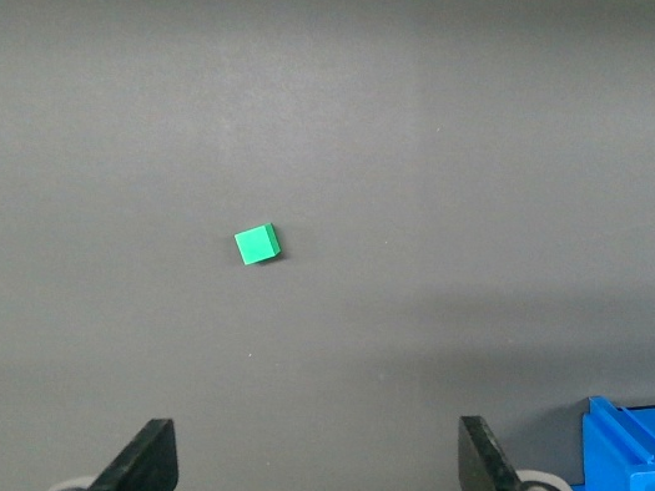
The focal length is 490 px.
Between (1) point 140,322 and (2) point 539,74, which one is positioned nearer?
(2) point 539,74

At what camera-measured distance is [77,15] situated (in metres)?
0.547

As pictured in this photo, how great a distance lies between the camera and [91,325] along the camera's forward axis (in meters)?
0.596

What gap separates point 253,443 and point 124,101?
43.2 centimetres

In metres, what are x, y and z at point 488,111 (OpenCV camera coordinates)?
(0.174, -0.145, 0.520)

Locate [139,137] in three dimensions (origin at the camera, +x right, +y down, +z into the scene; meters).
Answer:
(-0.212, -0.121, 0.559)

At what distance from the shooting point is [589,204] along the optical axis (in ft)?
1.713

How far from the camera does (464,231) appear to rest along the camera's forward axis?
1.768 ft

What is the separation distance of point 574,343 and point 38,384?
2.160 ft

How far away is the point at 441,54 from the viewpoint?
51.7cm

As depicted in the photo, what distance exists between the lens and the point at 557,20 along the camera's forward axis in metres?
0.501

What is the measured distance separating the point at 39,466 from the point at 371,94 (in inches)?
24.73

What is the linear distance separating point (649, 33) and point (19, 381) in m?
0.833

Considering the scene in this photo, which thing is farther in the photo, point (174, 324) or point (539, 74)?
point (174, 324)

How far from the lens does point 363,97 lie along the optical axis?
20.87 inches

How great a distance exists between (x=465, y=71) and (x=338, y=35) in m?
0.141

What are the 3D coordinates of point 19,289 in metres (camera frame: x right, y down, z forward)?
(-0.374, 0.054, 0.598)

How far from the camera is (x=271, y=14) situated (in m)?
0.528

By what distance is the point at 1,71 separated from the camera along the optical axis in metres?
0.563

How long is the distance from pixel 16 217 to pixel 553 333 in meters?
0.644
